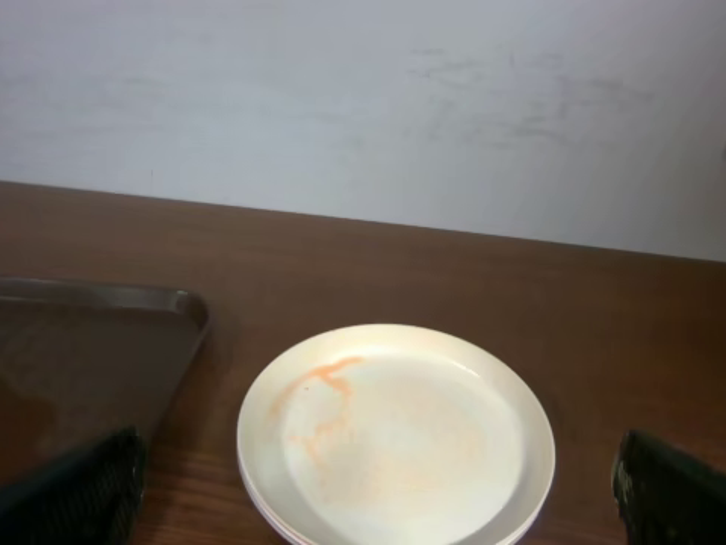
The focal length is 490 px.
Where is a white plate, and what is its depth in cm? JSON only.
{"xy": [397, 448], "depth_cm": 30.1}
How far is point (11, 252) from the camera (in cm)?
49.3
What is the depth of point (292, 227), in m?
0.59
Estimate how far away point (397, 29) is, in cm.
52.6
